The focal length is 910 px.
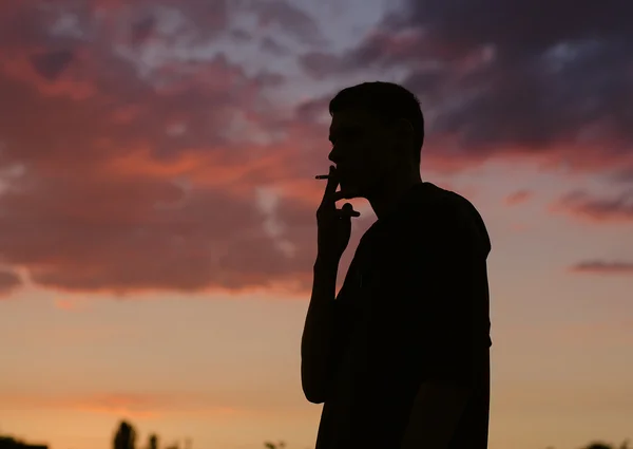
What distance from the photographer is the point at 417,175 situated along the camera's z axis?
5.18 meters

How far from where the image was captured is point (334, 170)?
531cm

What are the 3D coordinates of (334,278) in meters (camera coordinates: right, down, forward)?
(0.11, 0.31, 5.27)

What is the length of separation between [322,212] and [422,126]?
2.56 ft

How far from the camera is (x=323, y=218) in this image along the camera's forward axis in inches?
213

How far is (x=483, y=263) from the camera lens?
15.4 ft

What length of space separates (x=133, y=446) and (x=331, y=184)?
40.4 m

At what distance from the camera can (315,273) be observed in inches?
208

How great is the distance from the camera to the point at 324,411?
4.98m

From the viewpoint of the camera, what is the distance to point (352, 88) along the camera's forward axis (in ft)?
17.4

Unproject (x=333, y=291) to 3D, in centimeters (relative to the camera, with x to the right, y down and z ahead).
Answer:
(10, 38, 525)

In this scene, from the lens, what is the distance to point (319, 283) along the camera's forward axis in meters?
5.25

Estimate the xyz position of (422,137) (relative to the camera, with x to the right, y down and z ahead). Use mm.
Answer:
(610, -498, 5246)

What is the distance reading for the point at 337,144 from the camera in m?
5.20
